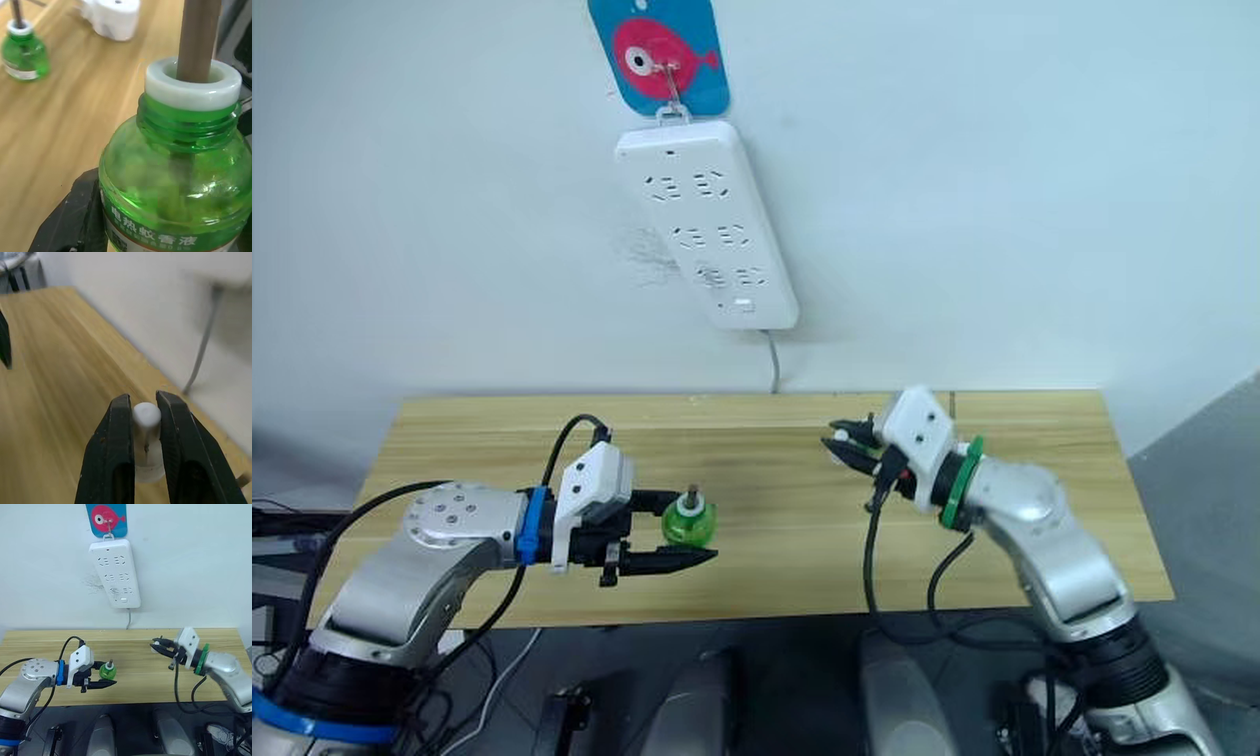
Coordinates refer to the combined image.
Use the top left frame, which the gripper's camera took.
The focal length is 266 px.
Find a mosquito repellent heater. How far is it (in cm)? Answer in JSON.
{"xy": [115, 8], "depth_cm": 32.1}
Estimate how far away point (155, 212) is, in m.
0.063
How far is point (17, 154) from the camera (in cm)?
23.2
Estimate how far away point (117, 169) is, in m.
0.067
